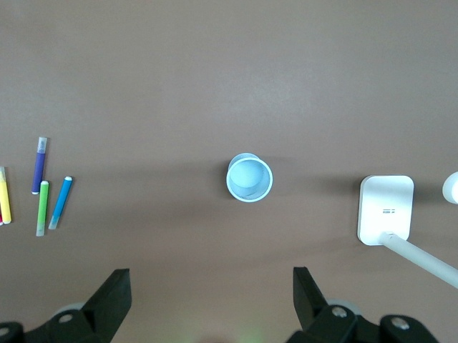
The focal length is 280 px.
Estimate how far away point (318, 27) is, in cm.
58.7
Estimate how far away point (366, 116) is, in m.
0.619
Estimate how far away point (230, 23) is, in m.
0.583
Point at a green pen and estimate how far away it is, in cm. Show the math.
Pixel: (42, 208)
Edge pixels: (40, 236), (45, 180)
Span in the image = sqrt((45 - 40)^2 + (236 - 180)^2) = 56 px
True span: about 13.5 cm
Depth = focal length * true span / span in the image = 280 * 13.5 / 56 = 67.5 cm
